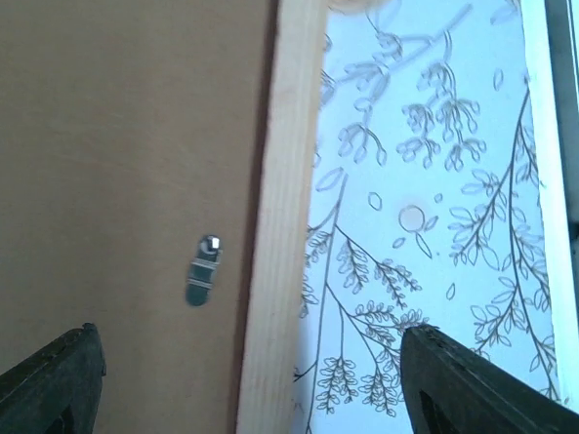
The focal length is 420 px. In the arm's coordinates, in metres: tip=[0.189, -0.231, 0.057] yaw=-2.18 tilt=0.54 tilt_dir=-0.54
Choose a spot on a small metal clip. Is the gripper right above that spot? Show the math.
Small metal clip: at (210, 249)
Spot straight below the gripper: (255, 325)
Gap right in the image ≈ -0.015 m
Gap up in the image ≈ 0.024 m
Image right, in the arm's axes = (cos(yaw), sin(yaw)) = (cos(-2.18), sin(-2.18)) = (-0.572, -0.820)
Image up, in the arm's axes = (-sin(yaw), cos(yaw)) = (0.820, -0.572)
Move = gap right × image right + gap up × image up = -0.015 × (-0.572, -0.820) + 0.024 × (0.820, -0.572) = (0.028, -0.001) m
Goal = tip + move = (0.189, -0.231) + (0.028, -0.001) = (0.217, -0.232) m
Distance to move = √(0.028² + (-0.001)²) = 0.028 m
Lined up (within 0.02 m)? 0.028 ≥ 0.02, so no
